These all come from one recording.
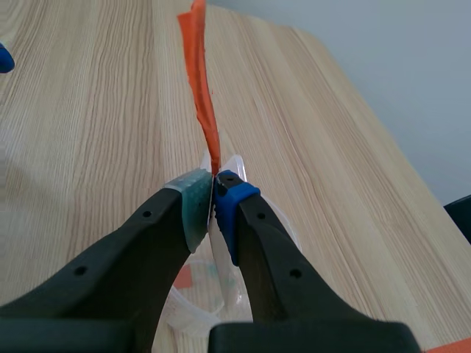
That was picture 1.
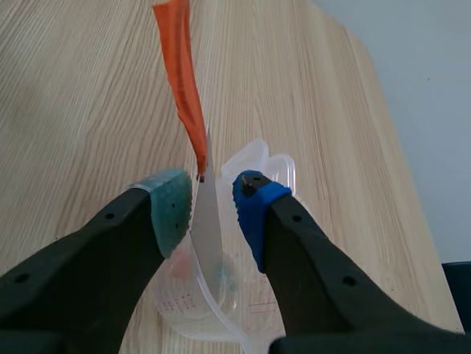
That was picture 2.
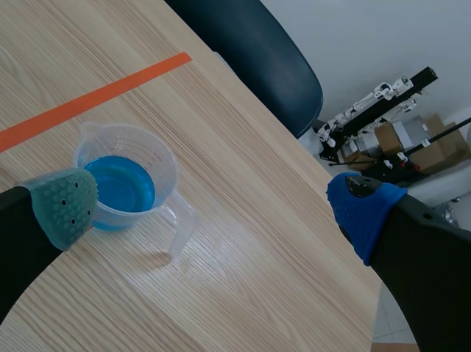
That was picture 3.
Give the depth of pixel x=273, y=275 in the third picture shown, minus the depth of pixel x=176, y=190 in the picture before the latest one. 29.2 centimeters
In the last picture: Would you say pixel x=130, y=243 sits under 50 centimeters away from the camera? Yes
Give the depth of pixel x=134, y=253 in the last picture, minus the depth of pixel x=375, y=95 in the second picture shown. -25.8 centimeters
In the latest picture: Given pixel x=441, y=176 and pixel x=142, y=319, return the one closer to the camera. Pixel x=142, y=319
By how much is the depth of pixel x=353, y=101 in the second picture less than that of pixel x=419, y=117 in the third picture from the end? 10.9 centimeters
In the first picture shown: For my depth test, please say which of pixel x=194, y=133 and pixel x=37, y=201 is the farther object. Pixel x=194, y=133
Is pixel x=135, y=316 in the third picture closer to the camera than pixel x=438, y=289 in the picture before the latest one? Yes
